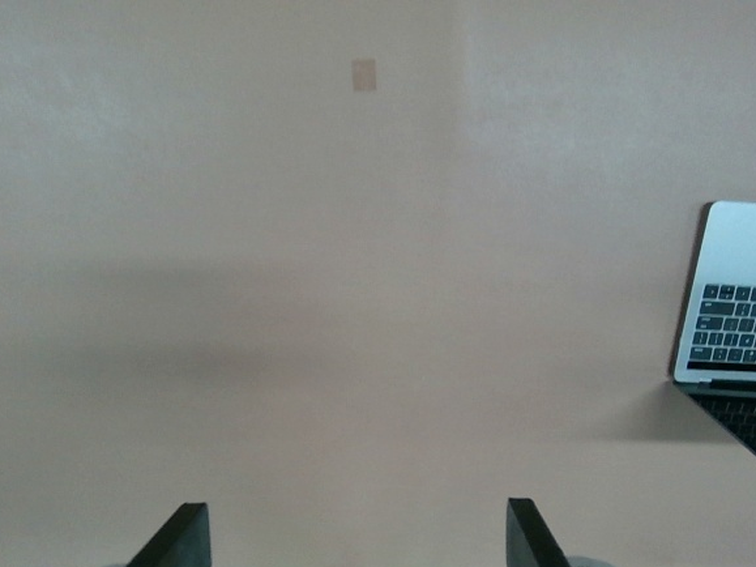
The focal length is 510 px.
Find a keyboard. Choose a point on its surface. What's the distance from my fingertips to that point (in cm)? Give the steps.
Where the fingertips would meet: at (360, 510), depth ~ 16.4 cm
Keyboard: at (748, 327), depth ~ 58.5 cm
Forward = object depth - fingertip depth = 58.5 - 16.4 = 42.1 cm
Right of the fingertips ~ 42.7 cm
Down from the fingertips ~ -5.3 cm
Distance = sqrt(forward**2 + right**2 + down**2) = sqrt(42.1**2 + 42.7**2 + (-5.3)**2) = 60.2 cm
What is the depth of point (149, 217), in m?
0.537
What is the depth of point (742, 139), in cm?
53.5
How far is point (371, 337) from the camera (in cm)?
57.9
